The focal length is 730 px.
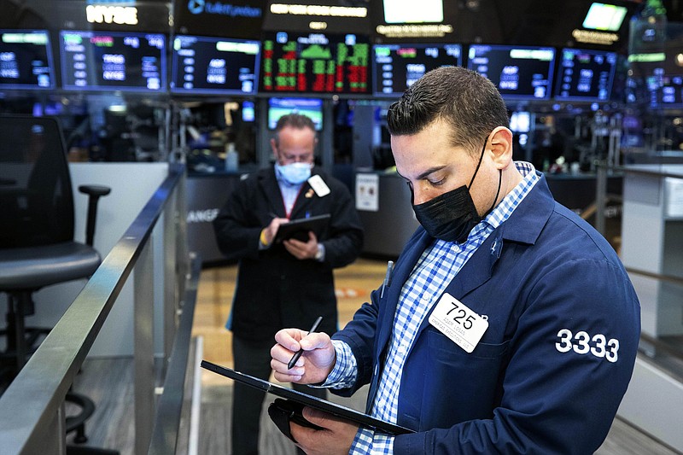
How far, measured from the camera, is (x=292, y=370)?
1431 mm

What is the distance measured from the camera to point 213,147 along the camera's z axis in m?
8.03

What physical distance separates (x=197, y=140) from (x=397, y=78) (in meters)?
2.39

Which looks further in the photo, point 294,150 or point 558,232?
point 294,150

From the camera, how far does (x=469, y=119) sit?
126 centimetres

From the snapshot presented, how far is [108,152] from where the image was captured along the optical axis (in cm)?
459

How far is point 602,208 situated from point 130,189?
307 cm

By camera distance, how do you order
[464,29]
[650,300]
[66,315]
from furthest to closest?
[464,29]
[650,300]
[66,315]

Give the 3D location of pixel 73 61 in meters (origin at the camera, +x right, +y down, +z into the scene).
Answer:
(-1.63, -1.01, 4.44)

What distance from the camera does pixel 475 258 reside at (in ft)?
4.31

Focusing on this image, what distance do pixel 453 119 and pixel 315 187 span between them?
1.90 meters

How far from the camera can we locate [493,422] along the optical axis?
1.19 metres

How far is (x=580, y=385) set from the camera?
3.68 ft

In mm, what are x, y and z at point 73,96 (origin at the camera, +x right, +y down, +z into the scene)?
(-1773, -865, 4828)

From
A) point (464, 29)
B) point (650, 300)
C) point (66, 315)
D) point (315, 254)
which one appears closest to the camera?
point (66, 315)

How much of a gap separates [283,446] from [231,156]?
4.50 m

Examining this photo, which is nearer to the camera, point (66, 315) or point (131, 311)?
point (66, 315)

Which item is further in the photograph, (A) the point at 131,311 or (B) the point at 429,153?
(A) the point at 131,311

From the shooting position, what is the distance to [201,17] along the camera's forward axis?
6438 mm

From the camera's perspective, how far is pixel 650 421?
3980 mm

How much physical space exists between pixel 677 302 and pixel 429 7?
3734mm

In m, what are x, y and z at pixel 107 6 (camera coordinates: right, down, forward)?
(-1.42, -1.34, 4.42)

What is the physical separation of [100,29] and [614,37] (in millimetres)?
5233
